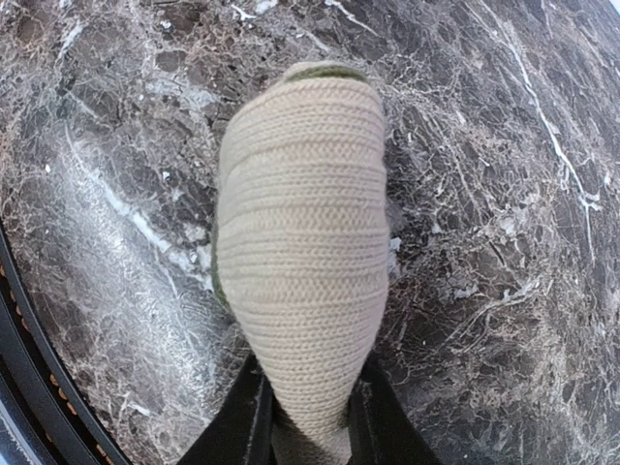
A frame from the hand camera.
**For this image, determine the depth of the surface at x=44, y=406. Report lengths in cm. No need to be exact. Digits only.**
12

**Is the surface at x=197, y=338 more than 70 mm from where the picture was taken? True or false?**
true

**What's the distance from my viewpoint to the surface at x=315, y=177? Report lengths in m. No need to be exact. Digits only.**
0.06

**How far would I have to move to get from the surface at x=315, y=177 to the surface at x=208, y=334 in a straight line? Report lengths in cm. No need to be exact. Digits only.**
11

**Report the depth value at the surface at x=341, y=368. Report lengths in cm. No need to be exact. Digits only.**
6

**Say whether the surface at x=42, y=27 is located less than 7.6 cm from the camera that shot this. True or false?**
false

